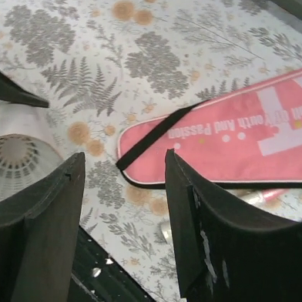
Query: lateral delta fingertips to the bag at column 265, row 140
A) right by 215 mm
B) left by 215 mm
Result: A) right by 215 mm
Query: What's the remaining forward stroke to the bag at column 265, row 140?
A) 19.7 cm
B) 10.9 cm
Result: A) 19.7 cm
